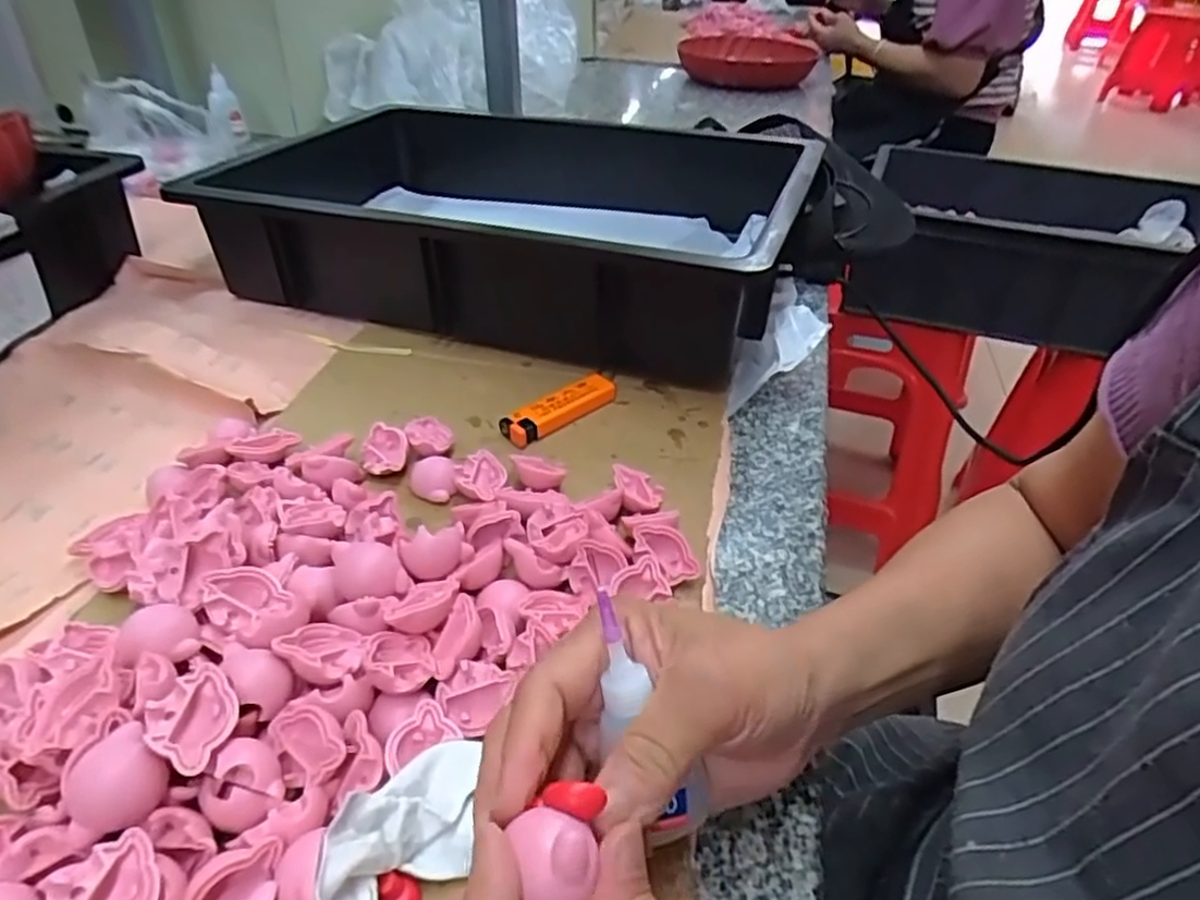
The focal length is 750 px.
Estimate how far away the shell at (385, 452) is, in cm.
42.7
